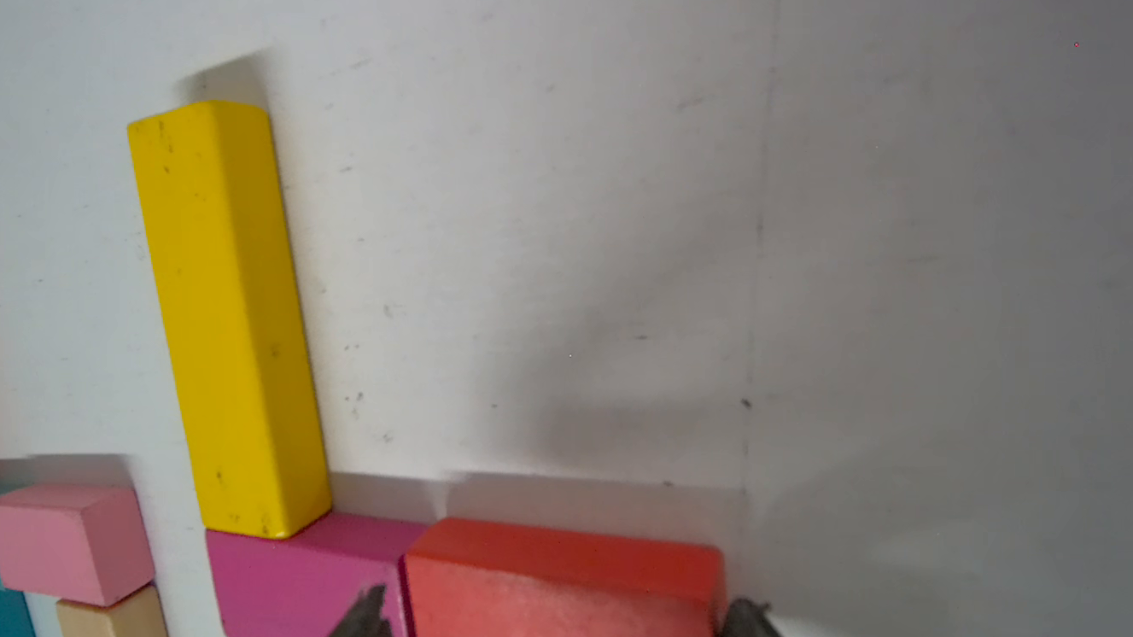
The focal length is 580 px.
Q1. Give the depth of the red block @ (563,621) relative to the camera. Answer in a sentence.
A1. The depth is 100 millimeters.

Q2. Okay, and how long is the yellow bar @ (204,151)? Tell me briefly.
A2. Approximately 90 millimeters.

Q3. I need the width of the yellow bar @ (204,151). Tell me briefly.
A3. Around 32 millimeters across.

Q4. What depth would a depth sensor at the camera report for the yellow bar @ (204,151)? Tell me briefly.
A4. 119 millimeters, roughly.

